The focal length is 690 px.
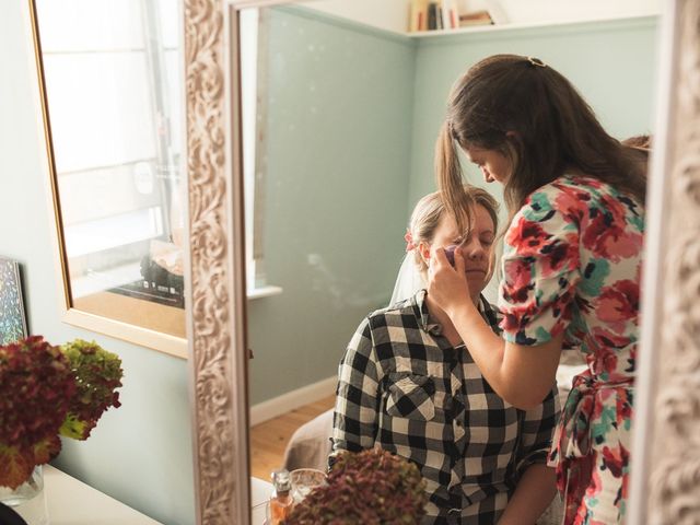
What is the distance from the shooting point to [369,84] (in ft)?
2.73

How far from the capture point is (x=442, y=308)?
33.6 inches

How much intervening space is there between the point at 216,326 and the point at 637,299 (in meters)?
0.62

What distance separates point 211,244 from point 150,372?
375 millimetres

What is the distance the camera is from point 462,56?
30.4 inches

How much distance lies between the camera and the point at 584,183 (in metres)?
0.73

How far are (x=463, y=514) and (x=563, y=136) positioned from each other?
483 mm

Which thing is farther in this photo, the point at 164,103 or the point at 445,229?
the point at 164,103

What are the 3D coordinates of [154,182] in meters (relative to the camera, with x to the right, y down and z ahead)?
(-0.33, -0.14, 1.17)

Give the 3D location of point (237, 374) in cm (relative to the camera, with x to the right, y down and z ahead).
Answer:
(-17, 17, 104)

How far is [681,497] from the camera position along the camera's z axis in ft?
2.15

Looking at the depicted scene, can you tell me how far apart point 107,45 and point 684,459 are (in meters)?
1.06

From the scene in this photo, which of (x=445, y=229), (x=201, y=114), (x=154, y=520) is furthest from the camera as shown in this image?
(x=154, y=520)

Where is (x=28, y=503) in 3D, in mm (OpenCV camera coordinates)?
(-562, 423, 1217)

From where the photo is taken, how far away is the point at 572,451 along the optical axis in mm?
779

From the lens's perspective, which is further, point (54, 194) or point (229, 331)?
point (54, 194)

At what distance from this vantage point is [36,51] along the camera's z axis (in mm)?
1296

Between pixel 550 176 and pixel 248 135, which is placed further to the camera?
pixel 248 135

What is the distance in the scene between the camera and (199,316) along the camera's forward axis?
3.57ft

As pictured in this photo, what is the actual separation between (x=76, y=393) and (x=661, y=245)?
86cm

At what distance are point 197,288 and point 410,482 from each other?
0.46 metres

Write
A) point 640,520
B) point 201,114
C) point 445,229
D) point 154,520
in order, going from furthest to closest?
point 154,520 > point 201,114 > point 445,229 > point 640,520

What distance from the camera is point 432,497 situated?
0.89 meters
